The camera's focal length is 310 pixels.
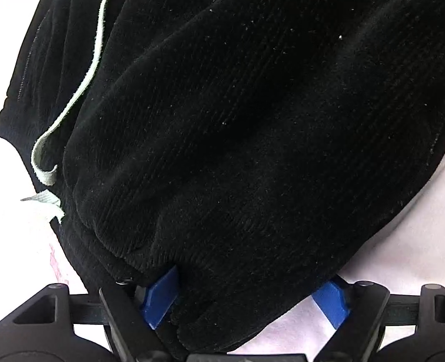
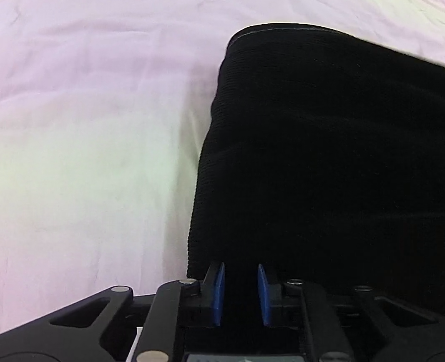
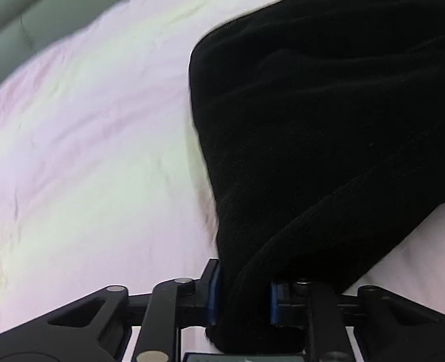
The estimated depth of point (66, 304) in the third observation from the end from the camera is 79 millimeters.
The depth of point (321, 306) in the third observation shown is 82 millimeters.
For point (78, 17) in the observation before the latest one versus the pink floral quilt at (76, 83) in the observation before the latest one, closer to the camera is the pink floral quilt at (76, 83) in the observation before the latest one.
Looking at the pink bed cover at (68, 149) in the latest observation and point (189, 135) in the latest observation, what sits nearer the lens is point (189, 135) in the latest observation.
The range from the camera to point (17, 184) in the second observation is 204 millimeters.
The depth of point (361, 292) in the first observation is 90 millimeters.
